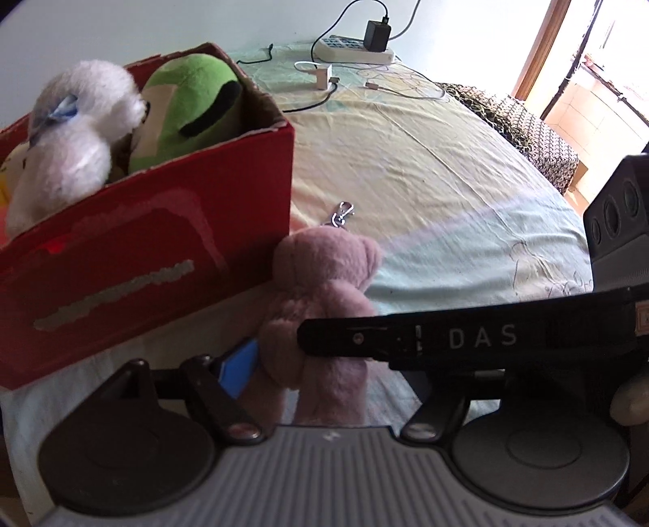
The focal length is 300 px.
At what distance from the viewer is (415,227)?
28.1 cm

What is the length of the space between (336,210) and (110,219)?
202mm

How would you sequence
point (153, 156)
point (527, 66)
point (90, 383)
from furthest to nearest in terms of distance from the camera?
point (527, 66)
point (90, 383)
point (153, 156)

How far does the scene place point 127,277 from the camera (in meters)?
0.137

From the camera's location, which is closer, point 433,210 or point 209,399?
point 209,399

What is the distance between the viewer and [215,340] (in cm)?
19.5

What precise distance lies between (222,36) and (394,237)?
1.907 feet

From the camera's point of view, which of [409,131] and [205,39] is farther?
[205,39]

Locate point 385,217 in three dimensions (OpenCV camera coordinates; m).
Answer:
(0.049, -0.050, 0.283)

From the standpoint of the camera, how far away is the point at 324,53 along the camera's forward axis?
0.492m

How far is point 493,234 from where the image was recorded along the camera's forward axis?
295 millimetres

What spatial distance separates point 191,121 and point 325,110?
29.8 centimetres

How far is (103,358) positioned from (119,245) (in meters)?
0.114

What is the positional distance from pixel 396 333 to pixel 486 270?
0.677 feet

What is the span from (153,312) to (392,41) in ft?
2.871

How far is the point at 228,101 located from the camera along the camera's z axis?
124 mm

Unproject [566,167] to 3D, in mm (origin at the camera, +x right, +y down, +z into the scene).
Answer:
(844, -372, 809)

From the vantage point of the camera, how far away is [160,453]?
4.6 cm

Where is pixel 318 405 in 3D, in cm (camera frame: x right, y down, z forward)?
(-0.7, 6.2, 12.7)

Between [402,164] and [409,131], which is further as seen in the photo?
[409,131]

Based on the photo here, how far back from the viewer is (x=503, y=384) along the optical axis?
82 millimetres

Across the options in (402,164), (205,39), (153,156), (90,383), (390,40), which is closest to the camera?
(153,156)

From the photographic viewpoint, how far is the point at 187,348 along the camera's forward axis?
0.188m
